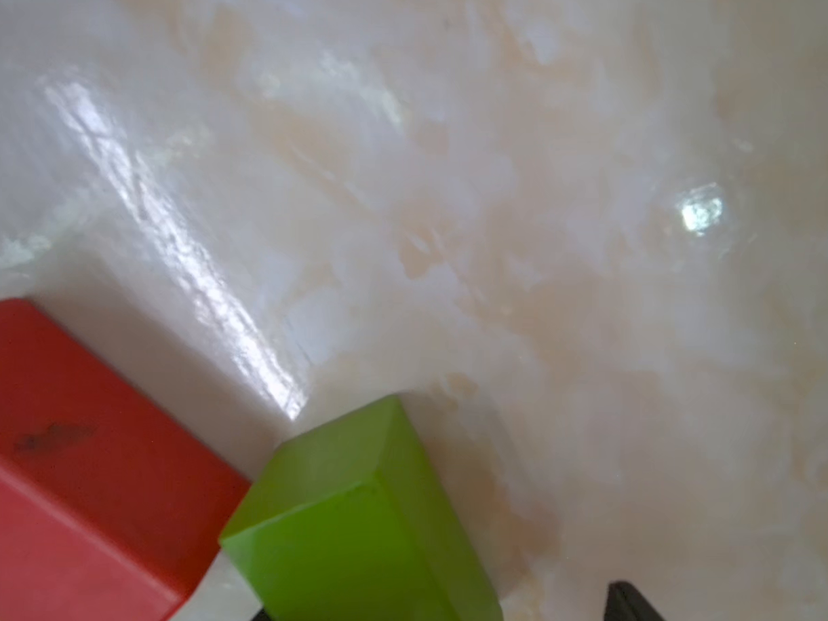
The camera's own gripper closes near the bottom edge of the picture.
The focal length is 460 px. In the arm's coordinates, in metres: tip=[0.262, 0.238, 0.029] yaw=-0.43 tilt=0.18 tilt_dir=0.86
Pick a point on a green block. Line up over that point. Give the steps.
Green block: pixel (358, 567)
Going straight down, the gripper lands at: (452, 613)
Offset right in the picture ~ -0.017 m
Offset up in the picture ~ 0.021 m
Picture right, in the arm's axes = (cos(yaw), sin(yaw)) = (cos(-0.43), sin(-0.43)) = (0.909, -0.417)
Picture up, in the arm's axes = (-sin(yaw), cos(yaw)) = (0.417, 0.909)
Move = offset right * picture right + offset up * picture up = -0.017 * (0.909, -0.417) + 0.021 * (0.417, 0.909) = (-0.007, 0.026) m
Target = tip + move = (0.262, 0.238) + (-0.007, 0.026) = (0.255, 0.264) m
Length of the move = sqrt((-0.007)**2 + 0.026**2) = 0.027 m
Lined up before moving (within 0.02 m)? 0.027 >= 0.02, so no
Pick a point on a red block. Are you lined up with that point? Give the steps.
Red block: pixel (9, 474)
Going straight down, the gripper lands at: (452, 613)
Offset right in the picture ~ -0.072 m
Offset up in the picture ~ 0.036 m
Picture right, in the arm's axes = (cos(yaw), sin(yaw)) = (cos(-0.43), sin(-0.43)) = (0.909, -0.417)
Picture up, in the arm's axes = (-sin(yaw), cos(yaw)) = (0.417, 0.909)
Move = offset right * picture right + offset up * picture up = -0.072 * (0.909, -0.417) + 0.036 * (0.417, 0.909) = (-0.050, 0.063) m
Target = tip + move = (0.262, 0.238) + (-0.050, 0.063) = (0.212, 0.301) m
Length of the move = sqrt((-0.050)**2 + 0.063**2) = 0.080 m
Lined up (within 0.02 m)? 0.080 >= 0.02, so no
